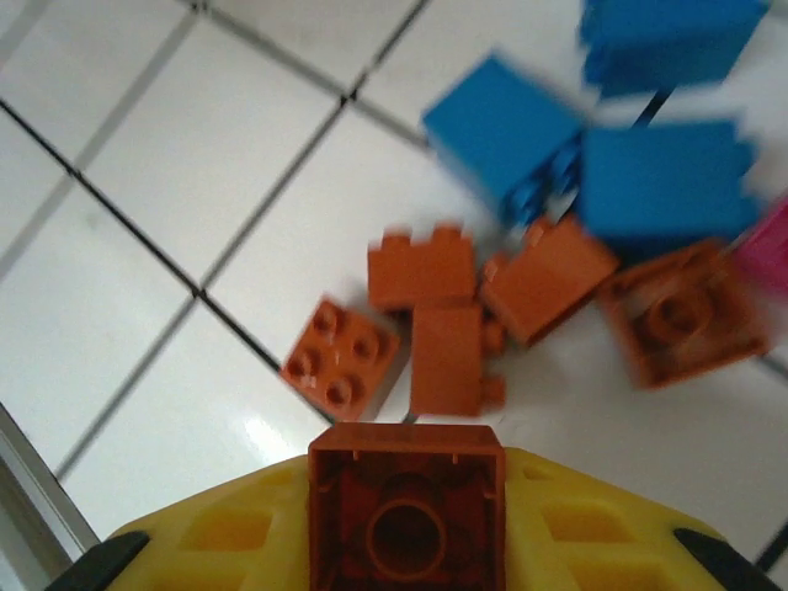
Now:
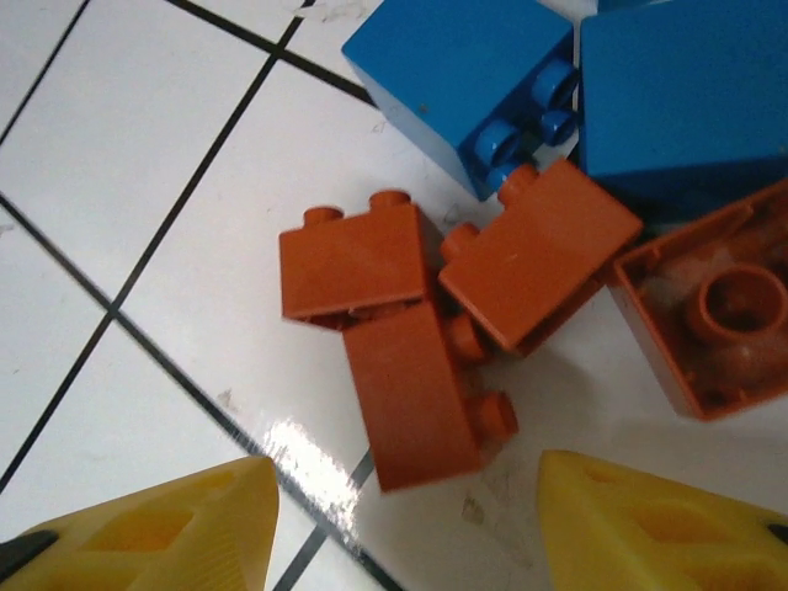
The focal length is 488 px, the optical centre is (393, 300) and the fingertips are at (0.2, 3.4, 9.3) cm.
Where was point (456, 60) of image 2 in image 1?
[504, 134]
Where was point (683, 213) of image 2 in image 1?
[647, 255]
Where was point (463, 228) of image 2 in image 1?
[499, 256]
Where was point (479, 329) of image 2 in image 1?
[502, 326]
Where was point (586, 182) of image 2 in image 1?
[588, 231]
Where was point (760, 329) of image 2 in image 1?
[692, 331]
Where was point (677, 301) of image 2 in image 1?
[640, 311]
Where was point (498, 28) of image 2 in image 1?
[534, 115]
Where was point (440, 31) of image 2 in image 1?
[494, 112]
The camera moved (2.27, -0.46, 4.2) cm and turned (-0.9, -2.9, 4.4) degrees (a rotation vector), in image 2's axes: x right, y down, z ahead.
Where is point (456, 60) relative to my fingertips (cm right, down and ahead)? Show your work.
Match in image 1: (504, 134)
Lens distortion: small
Without the rotation = (504, 134) rotated by (0.9, 2.9, -4.4) degrees = (517, 114)
Shift in x = 517 − 456 = 61 px
Pixels from centre = 517 − 393 = 124 px
Depth = (focal length × move right − pixels from centre × move ahead) / shift = (488 × 2.27 − 124 × 4.2) / 61 = (1107.76 − 520.8) / 61 = 586.96 / 61 = 9.6 cm
Right of the camera = (x − centre x) × depth / focal length = (456 − 393) × 9.6 / 488 = 1.2 cm
Down from the camera = (y − centre y) × depth / focal length = (60 − 300) × 9.6 / 488 = -4.7 cm
Offset = (right, down, depth) − fingertips = (1.2, -4.7, 9.6) − (0.2, 3.4, 9.3) = (1.0, -8.1, 0.3) cm
Between the fingers? no
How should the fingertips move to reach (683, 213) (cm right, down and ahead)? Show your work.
Match in image 1: (647, 255)
Lens distortion: small, but there's too little parallax to triangulate reliably
Depth by eye ≈ 10.1 cm
Right of the camera = (x − centre x) × depth / focal length = (683 − 393) × 10.1 / 488 = 6.0 cm
Down from the camera = (y − centre y) × depth / focal length = (213 − 300) × 10.1 / 488 = -1.8 cm
Offset = (right, down, depth) − fingertips = (6.0, -1.8, 10.1) − (0.2, 3.4, 9.3) = (5.8, -5.2, 0.8) cm
Between the fingers? no
